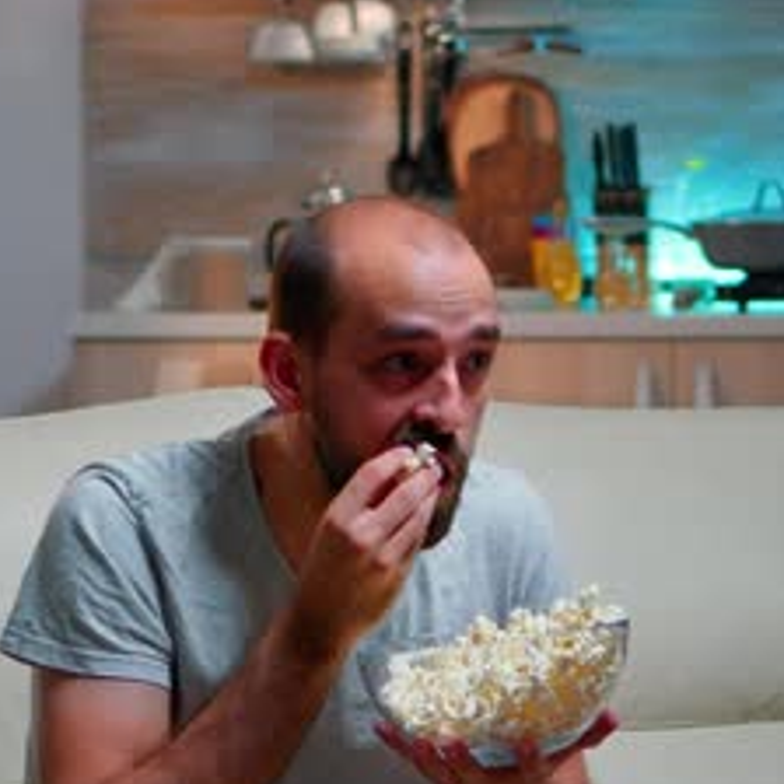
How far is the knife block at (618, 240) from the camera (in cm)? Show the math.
Edges: (621, 186), (623, 310)
True size ≈ 22.7 cm
Apparent size = √((623 − 621)² + (310 − 186)²) = 124 px
Focal length ≈ 3020 px
Depth = focal length × true size / apparent size = 3020 × 22.7 / 124 = 552.9 cm
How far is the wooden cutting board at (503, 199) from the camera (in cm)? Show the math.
Edges: (514, 85), (514, 289)
True size ≈ 38.9 cm
Apparent size = 289 − 85 = 204 px
Depth = focal length × true size / apparent size = 3020 × 38.9 / 204 = 575.9 cm
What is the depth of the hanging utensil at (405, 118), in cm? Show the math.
Edges: (403, 22), (402, 194)
True size ≈ 33.3 cm
Apparent size = √((403 − 402)² + (194 − 22)²) = 172 px
Depth = focal length × true size / apparent size = 3020 × 33.3 / 172 = 584.7 cm
